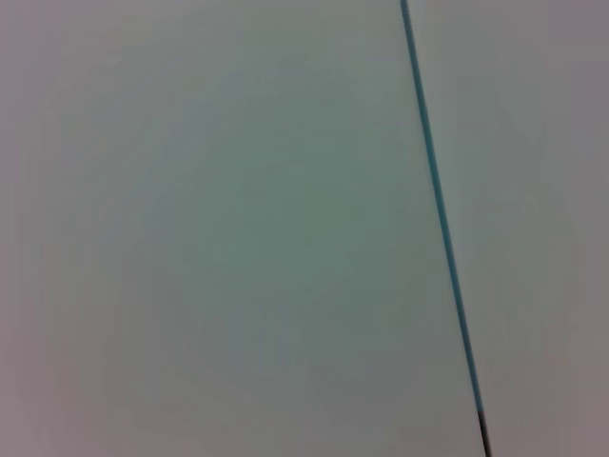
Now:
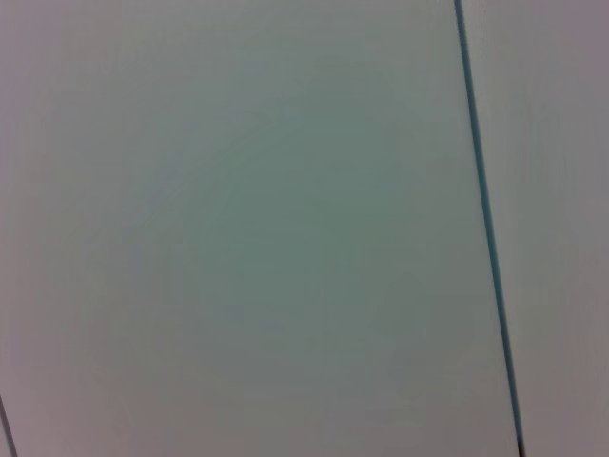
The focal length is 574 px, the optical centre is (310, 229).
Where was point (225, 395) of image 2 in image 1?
[271, 419]
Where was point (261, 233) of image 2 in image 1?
[299, 260]
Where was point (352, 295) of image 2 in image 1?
[390, 317]
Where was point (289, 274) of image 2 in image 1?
[328, 299]
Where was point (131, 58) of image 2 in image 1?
[169, 98]
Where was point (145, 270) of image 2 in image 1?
[189, 301]
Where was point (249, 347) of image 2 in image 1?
[292, 371]
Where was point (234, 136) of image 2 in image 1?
[270, 168]
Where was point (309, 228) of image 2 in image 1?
[346, 253]
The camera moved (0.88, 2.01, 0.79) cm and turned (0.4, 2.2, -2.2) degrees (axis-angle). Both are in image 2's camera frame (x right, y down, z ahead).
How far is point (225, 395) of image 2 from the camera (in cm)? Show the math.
Same point in image 1: (271, 419)
Lens distortion: small
Without the rotation = (271, 419) rotated by (-0.4, -2.2, 2.2) degrees = (241, 422)
Shift in y = 422 - 395 = 27 px
Pixels from centre = 422 - 229 = 193 px
Depth = (focal length × move down - pixels from centre × move ahead) / shift = (574 × 2.01 - 193 × 0.79) / 27 = (1153.74 - 152.47) / 27 = 1001.27 / 27 = 37.1 cm
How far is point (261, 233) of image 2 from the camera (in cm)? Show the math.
Same point in image 1: (299, 260)
Lens distortion: small
Without the rotation = (299, 260) rotated by (-0.4, -2.2, 2.2) degrees = (276, 263)
Shift in y = 263 - 233 = 30 px
Pixels from centre = 263 - 229 = 34 px
Depth = (focal length × move down - pixels from centre × move ahead) / shift = (574 × 2.01 - 34 × 0.79) / 30 = (1153.74 - 26.86) / 30 = 1126.88 / 30 = 37.6 cm
